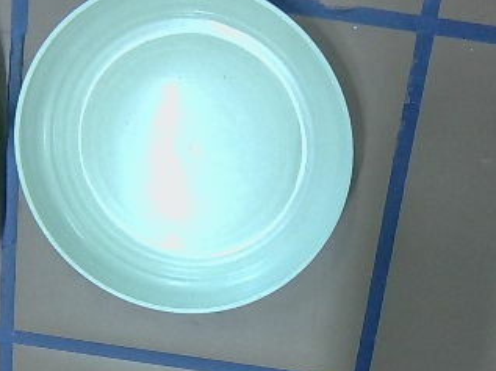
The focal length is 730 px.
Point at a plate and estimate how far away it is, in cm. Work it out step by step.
Pixel: (183, 130)
Opposite edges: (36, 55), (331, 232)
Size in the image = √((331 − 36)² + (232 − 55)²) = 344 px
Physical size ≈ 19.7 cm
Depth = focal length × physical size / size in the image = 730 × 19.7 / 344 = 41.8 cm
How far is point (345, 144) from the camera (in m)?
0.424
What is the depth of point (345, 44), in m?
0.428
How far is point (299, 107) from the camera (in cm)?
42.9
